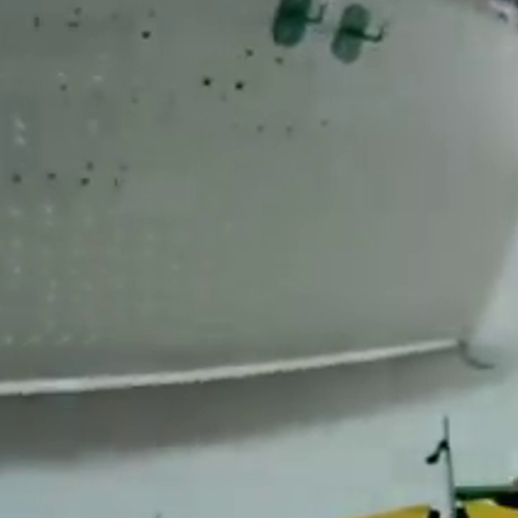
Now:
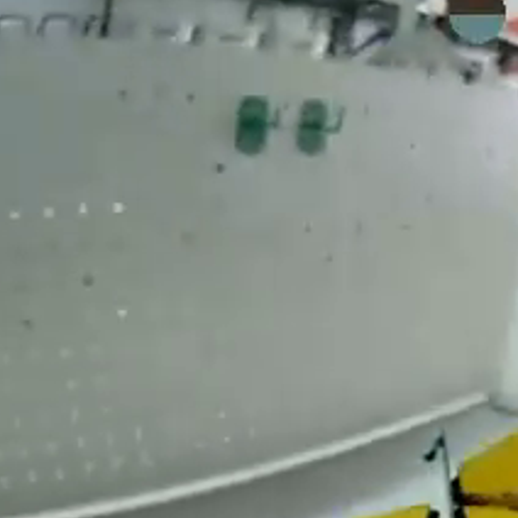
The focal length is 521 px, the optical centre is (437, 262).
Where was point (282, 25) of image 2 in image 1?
out of view
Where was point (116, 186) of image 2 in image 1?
[142, 55]
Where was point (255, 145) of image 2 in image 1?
[292, 38]
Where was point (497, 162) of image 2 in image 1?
out of view
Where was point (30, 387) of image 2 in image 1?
[9, 250]
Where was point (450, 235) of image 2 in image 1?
[462, 175]
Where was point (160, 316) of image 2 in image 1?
[158, 197]
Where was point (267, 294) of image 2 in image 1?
[271, 195]
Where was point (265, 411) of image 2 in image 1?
[243, 315]
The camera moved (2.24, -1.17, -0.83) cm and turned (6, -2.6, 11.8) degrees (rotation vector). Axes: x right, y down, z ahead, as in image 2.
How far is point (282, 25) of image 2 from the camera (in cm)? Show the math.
In image 1: out of view, so can't triangulate
Estimated depth ≈ 271.7 cm
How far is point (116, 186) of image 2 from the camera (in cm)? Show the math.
In image 1: (142, 55)
Lens distortion: too large to triangulate
Estimated depth ≈ 30.8 cm
